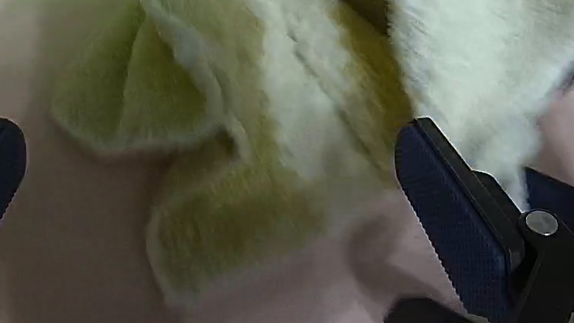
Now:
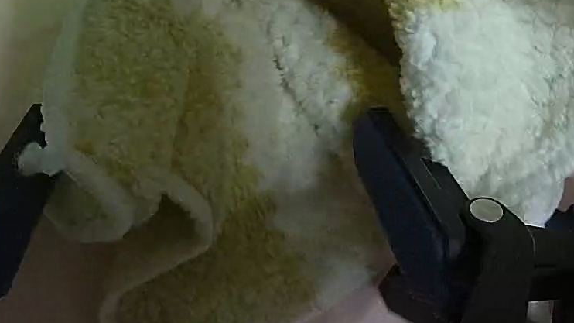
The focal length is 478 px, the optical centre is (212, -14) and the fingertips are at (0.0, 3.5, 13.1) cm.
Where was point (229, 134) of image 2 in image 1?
[253, 91]
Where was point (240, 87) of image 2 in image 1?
[263, 53]
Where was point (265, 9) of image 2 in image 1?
out of view
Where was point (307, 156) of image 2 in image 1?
[316, 110]
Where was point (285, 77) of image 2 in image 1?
[298, 46]
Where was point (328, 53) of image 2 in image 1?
[332, 25]
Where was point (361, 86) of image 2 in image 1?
[358, 51]
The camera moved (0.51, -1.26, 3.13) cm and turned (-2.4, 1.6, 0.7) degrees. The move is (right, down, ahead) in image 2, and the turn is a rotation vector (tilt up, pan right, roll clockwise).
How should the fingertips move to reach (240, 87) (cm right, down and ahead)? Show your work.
Match in image 1: (263, 53)
Lens distortion: small
Without the rotation = (263, 53) rotated by (2.4, -1.6, -0.7) degrees = (250, 32)
Disparity in y = 32 - 87 = -55 px
Pixels from centre = 32 - (-14) = 46 px
Depth = (focal length * move down - pixels from centre * move ahead) / disparity = (478 * (-1.26) - 46 * 3.13) / (-55) = (-602.28 - 143.98) / (-55) = -746.26 / (-55) = 13.6 cm
Right of the camera = (x - centre x) * depth / focal length = (240 - 212) * 13.6 / 478 = 0.8 cm
Down from the camera = (y - centre y) * depth / focal length = (87 - (-14)) * 13.6 / 478 = 2.9 cm
From the fingertips = (right, down, depth) - fingertips = (0.8, 2.9, 13.6) - (0.0, 3.5, 13.1) = (0.8, -0.6, 0.5) cm
If I closed now, would that point be between the fingertips? maybe
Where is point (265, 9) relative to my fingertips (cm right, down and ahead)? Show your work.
Match in image 1: out of view, so can't triangulate
Estimated depth: about 13.6 cm
Right of the camera = (x - centre x) * depth / focal length = (265 - 212) * 13.6 / 478 = 1.5 cm
Down from the camera = (y - centre y) * depth / focal length = (9 - (-14)) * 13.6 / 478 = 0.7 cm
From the fingertips = (right, down, depth) - fingertips = (1.5, 0.7, 13.6) - (0.0, 3.5, 13.1) = (1.5, -2.8, 0.5) cm
If I closed now, would that point be between the fingertips? no
